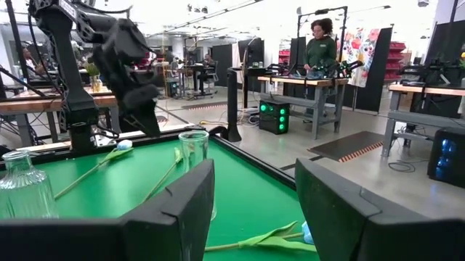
Which way would a fan aimed from the green stem at (231, 246) at the bottle at (26, 194) push the air, right or left as seen by the camera? left
If the bottle at (26, 194) were packed so it is in the same image column as the green stem at (231, 246), would that mean pushing it right? yes
